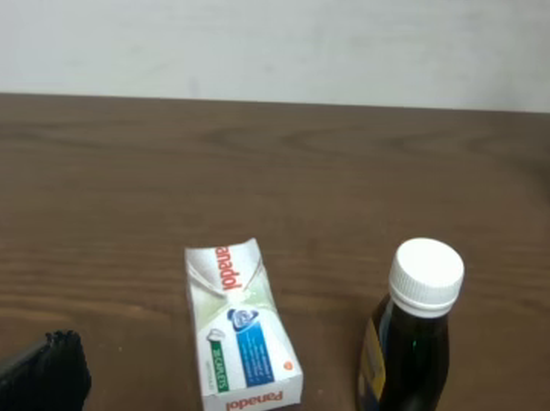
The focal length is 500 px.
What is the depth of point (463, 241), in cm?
40.6
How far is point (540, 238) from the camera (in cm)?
41.7
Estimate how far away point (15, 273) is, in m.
0.339
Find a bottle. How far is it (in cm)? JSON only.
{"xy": [402, 372], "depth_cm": 22.0}
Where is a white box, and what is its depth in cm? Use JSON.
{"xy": [250, 373], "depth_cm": 24.8}
